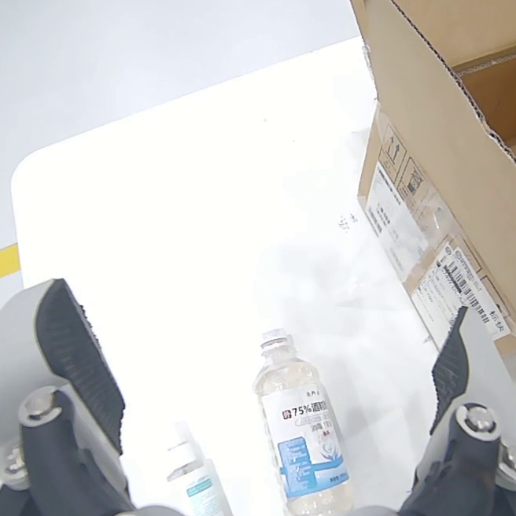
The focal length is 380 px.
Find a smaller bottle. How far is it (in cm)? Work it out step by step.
Location: (193, 480)
Endpoints: (172, 490), (215, 474)
Size in the image = √((215 − 172)² + (490 − 474)²) = 46 px
True size ≈ 4.3 cm
Depth = focal length × true size / size in the image = 380 × 4.3 / 46 = 35.5 cm
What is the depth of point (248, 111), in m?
0.531
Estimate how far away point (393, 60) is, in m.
0.230
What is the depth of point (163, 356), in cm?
42.9
